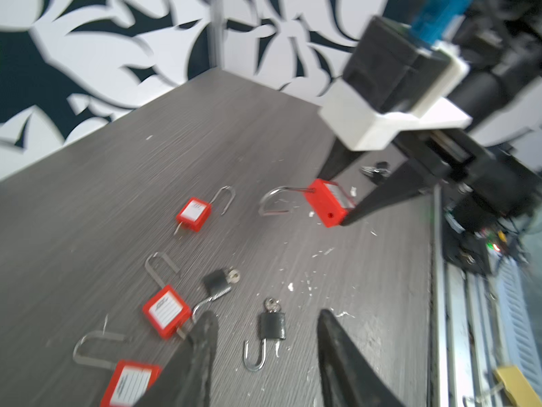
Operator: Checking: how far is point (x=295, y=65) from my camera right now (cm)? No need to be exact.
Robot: roughly 71 centimeters
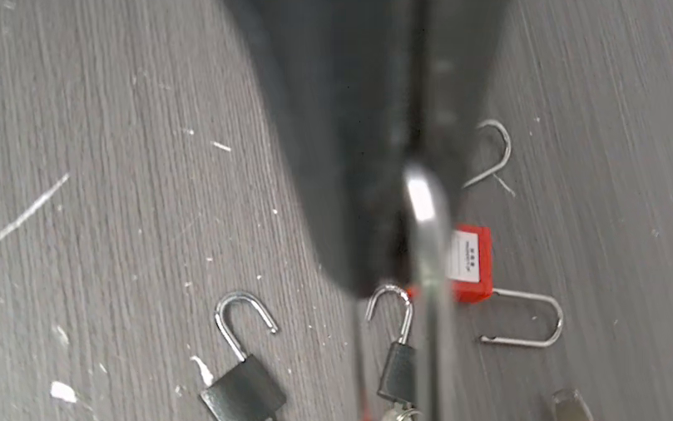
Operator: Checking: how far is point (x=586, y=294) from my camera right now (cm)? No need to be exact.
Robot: roughly 35 centimeters
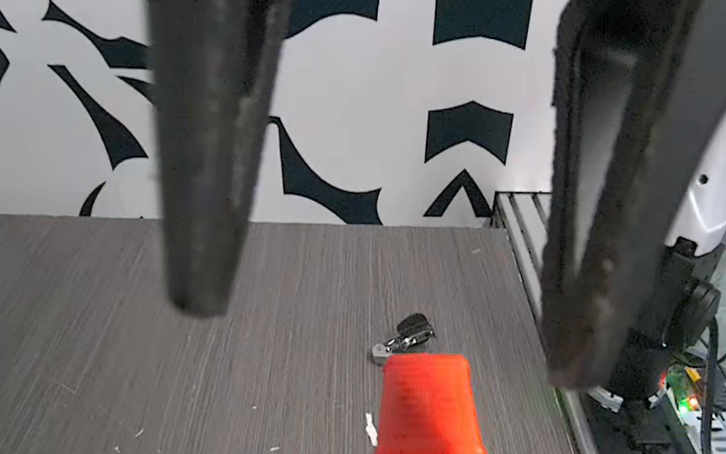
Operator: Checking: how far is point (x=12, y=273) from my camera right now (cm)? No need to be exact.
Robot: roughly 61 centimeters
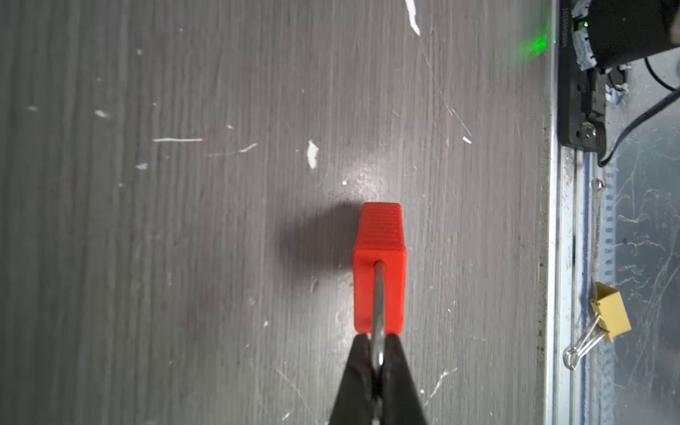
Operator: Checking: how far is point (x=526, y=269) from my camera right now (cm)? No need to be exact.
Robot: roughly 23 centimeters
